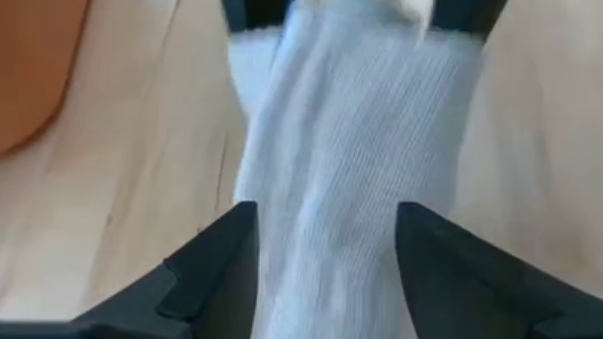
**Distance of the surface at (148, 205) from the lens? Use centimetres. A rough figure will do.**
23 cm

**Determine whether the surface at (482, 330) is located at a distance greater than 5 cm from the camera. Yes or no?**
Yes

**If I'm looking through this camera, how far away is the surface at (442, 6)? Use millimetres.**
116 mm

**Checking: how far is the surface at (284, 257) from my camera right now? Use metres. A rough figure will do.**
0.13 m

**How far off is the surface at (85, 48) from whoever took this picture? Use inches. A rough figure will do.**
12 in

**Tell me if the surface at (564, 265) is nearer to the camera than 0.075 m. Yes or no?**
No

